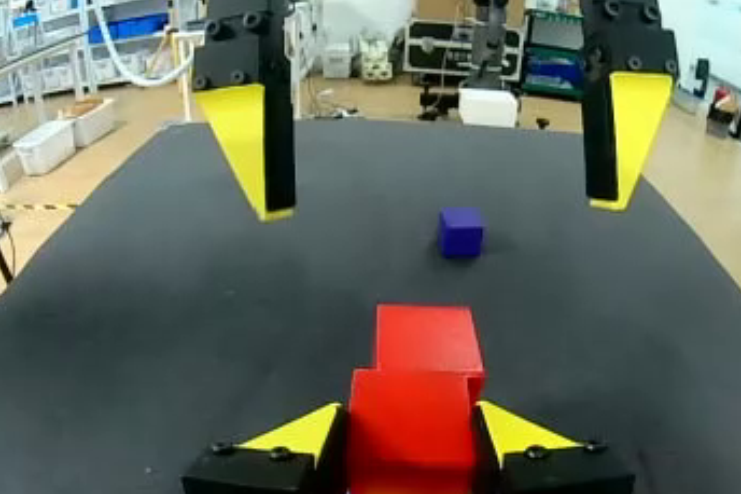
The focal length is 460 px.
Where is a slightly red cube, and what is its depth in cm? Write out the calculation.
Location: (418, 335)
Edges: (375, 351), (478, 355)
Apparent span = √((478 - 375)² + (355 - 351)²) = 103 px
Real span ≈ 3.1 cm
Distance = focal length · real span / apparent span = 460 · 3.1 / 103 = 13.8 cm
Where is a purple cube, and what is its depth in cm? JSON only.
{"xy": [462, 225], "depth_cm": 35.9}
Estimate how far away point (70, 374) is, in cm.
22.7
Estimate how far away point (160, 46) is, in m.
3.52
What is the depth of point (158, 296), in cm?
30.2
